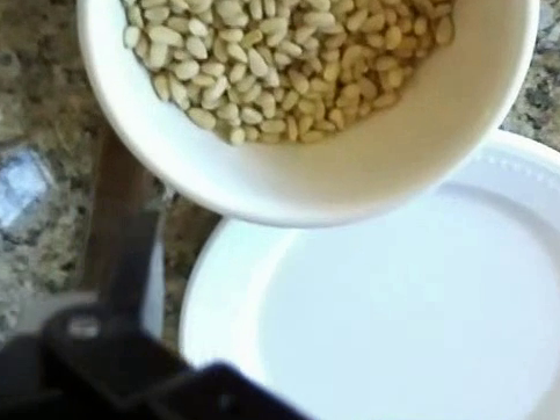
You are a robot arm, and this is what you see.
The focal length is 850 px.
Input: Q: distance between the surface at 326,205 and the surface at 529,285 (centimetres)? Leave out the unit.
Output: 12.6
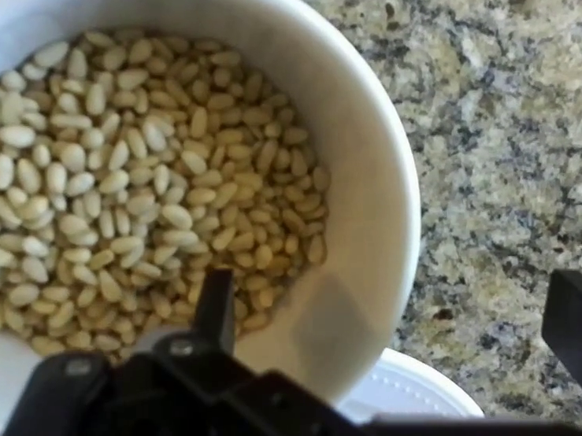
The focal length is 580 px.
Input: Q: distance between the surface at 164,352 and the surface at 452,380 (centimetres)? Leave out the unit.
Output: 15.4
